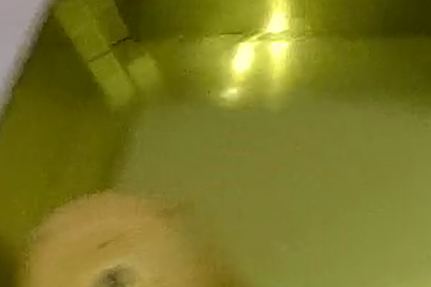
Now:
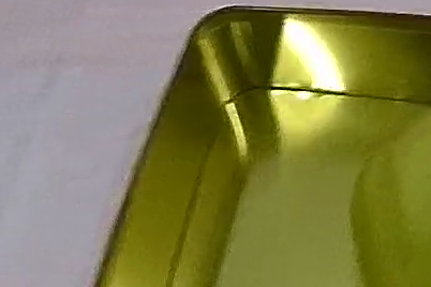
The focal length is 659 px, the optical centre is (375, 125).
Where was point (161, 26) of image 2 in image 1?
hidden
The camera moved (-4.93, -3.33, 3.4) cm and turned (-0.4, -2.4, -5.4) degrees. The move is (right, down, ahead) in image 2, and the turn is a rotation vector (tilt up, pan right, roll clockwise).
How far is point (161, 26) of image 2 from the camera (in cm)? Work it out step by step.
In image 1: hidden, so can't triangulate
Depth ≈ 27.1 cm
